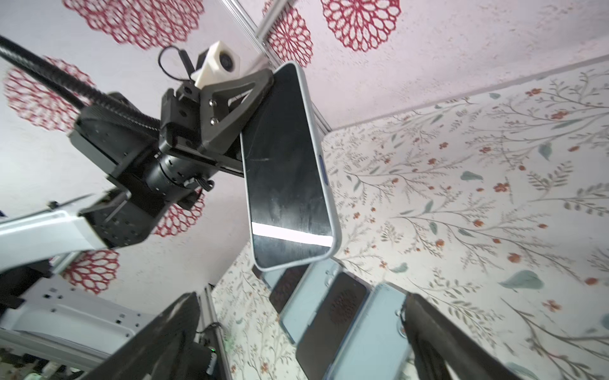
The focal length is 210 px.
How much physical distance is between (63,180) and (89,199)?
449 millimetres

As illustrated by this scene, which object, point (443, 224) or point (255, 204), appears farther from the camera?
point (443, 224)

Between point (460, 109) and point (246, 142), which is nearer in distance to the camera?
point (246, 142)

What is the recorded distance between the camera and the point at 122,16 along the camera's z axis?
0.605 m

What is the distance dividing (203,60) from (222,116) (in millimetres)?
96

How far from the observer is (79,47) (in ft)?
1.856

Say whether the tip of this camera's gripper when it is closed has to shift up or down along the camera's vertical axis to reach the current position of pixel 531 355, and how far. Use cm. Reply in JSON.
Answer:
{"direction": "down", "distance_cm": 9.4}

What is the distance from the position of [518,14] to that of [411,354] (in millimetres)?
538

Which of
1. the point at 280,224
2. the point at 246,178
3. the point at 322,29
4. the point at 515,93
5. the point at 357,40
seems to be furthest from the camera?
the point at 322,29

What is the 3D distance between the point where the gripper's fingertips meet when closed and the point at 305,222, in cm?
5.6

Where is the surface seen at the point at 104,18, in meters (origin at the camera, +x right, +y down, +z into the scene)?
(-0.549, -0.431, 0.586)

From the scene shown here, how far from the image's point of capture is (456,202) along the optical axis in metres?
0.327

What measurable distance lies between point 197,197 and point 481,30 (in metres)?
0.586

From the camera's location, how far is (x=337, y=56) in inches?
25.60

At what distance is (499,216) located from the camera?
27.7 centimetres

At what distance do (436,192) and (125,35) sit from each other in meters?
0.881

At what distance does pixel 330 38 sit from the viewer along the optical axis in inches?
24.33

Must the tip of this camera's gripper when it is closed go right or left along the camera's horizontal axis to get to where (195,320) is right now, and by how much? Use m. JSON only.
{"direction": "left", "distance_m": 0.046}

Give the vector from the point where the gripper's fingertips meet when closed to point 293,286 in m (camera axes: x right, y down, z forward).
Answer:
(-0.018, 0.147, 0.346)

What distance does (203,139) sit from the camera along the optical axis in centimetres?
19.0

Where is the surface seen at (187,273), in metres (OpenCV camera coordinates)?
(-0.391, 0.283, 0.723)

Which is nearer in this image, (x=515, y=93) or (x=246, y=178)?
(x=246, y=178)

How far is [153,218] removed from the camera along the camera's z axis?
0.844ft

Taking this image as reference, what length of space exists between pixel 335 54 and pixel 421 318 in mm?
711

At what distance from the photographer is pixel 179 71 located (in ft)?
2.232

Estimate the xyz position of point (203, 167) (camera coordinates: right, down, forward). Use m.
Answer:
(-0.102, -0.017, 0.219)

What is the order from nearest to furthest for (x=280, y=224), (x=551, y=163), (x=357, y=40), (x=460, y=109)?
(x=280, y=224) → (x=551, y=163) → (x=460, y=109) → (x=357, y=40)
